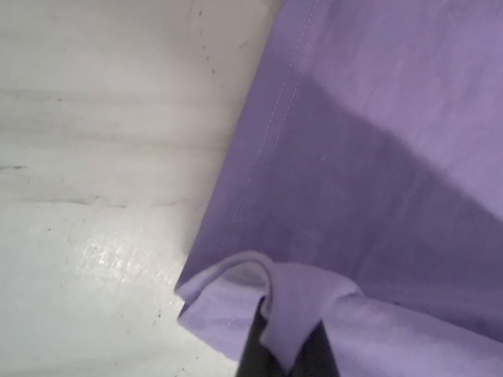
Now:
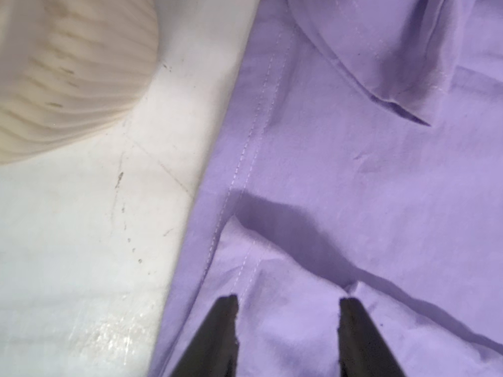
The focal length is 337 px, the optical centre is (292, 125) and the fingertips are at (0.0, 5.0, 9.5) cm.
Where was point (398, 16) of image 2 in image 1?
out of view
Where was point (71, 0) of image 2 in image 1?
out of view
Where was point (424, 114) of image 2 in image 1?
out of view
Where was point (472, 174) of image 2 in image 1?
out of view
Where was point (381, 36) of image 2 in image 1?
out of view
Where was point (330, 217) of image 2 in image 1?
[409, 53]
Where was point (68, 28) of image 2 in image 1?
out of view
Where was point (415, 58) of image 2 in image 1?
out of view
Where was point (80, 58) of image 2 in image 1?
out of view
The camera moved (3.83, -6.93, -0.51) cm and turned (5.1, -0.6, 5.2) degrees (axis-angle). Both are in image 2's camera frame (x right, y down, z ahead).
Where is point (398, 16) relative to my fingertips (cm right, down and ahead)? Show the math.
Match in image 1: out of view, so can't triangulate
Depth by eye ≈ 16.3 cm
Right of the camera ≈ 5.1 cm
Down from the camera ≈ -4.9 cm
From the fingertips = (right, down, depth) - fingertips = (5.1, -4.9, 16.3) - (0.0, 5.0, 9.5) = (5.1, -9.9, 6.8) cm
Between the fingers? no
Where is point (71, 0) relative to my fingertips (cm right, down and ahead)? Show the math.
Match in image 1: out of view, so can't triangulate
Depth by eye ≈ 9.1 cm
Right of the camera ≈ -6.0 cm
Down from the camera ≈ -3.1 cm
From the fingertips = (right, down, depth) - fingertips = (-6.0, -3.1, 9.1) - (0.0, 5.0, 9.5) = (-6.0, -8.1, -0.4) cm
Between the fingers? no
